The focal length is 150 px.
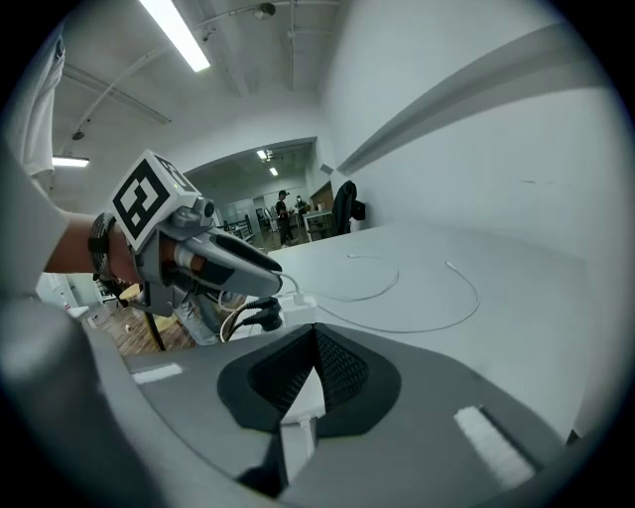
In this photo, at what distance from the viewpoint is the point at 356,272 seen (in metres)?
0.418

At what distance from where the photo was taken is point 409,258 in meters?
0.427

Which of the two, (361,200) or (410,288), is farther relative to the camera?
(361,200)

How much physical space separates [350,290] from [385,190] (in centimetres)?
149.9

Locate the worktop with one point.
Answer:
[526,288]

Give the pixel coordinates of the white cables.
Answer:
[477,300]

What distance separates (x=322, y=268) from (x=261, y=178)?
5.666 metres

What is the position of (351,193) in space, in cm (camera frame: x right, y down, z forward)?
(39.9, -68.2, 168.5)

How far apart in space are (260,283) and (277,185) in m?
5.779

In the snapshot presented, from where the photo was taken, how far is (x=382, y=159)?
1337mm

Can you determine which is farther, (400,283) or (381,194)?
(381,194)

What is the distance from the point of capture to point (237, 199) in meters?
5.028

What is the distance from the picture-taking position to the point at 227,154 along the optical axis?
2181mm

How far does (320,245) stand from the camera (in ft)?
2.585

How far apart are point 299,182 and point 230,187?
8.556ft

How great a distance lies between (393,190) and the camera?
4.347ft

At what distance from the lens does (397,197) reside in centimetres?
129.9

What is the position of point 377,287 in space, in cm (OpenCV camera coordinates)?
(13.7, 8.4, 32.5)

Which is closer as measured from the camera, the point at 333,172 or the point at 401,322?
the point at 401,322
